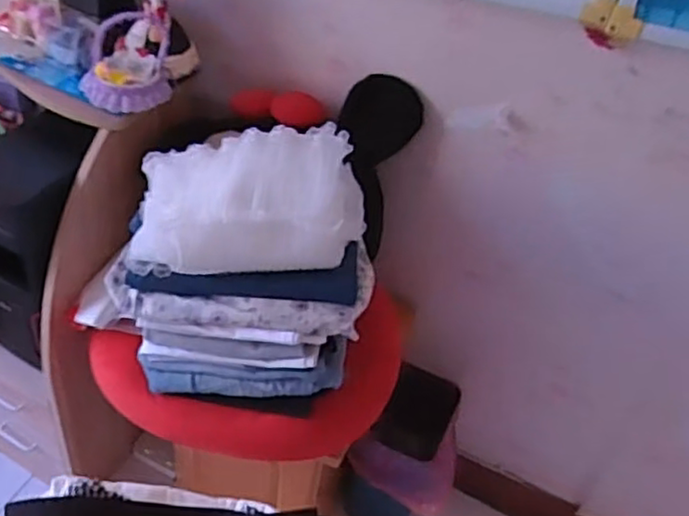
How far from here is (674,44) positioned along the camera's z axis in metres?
0.985

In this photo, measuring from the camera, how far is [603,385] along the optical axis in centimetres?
136.4

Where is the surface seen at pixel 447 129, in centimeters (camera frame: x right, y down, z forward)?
(16.7, -21.8, 119.2)

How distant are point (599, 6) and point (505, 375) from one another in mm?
755

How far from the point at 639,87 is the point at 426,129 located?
0.317 meters

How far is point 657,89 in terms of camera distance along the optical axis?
3.406 feet

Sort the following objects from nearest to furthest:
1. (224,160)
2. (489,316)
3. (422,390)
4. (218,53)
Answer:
(224,160) → (218,53) → (489,316) → (422,390)

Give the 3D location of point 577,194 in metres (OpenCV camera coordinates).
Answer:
(0.365, -0.103, 1.173)

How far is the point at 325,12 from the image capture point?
1.182 m

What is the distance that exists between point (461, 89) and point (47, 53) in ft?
2.377

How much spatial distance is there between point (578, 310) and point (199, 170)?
0.735 meters

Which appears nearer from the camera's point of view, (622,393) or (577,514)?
(622,393)

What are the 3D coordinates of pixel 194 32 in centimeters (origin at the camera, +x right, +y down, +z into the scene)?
(-28.6, -42.7, 125.2)

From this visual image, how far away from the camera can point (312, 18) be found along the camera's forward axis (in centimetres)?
119.6

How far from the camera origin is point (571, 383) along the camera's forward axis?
4.575ft

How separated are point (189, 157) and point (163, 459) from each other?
0.923m

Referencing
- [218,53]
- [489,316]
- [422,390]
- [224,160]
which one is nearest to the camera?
[224,160]

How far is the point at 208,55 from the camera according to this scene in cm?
127.9

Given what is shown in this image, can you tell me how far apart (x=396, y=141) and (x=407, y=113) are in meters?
0.054

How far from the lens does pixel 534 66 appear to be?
1.072 m

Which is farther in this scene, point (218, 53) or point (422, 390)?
point (422, 390)

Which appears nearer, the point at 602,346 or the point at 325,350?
the point at 325,350

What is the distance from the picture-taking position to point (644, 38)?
3.241 feet
